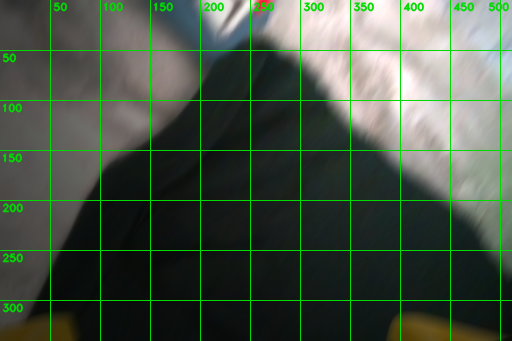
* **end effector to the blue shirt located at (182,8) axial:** 27 cm
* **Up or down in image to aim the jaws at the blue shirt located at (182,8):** up
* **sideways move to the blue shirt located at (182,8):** left 4 cm
